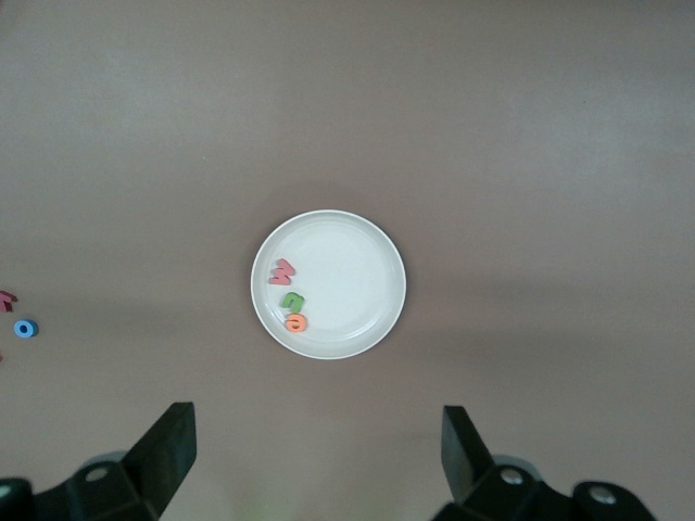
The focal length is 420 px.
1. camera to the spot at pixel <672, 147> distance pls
Approximately 53.4cm.
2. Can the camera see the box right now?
No.
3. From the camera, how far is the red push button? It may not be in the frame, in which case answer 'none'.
none
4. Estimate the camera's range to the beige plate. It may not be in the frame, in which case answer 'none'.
Approximately 55.8cm.
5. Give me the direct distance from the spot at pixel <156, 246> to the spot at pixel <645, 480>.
Approximately 78.5cm.
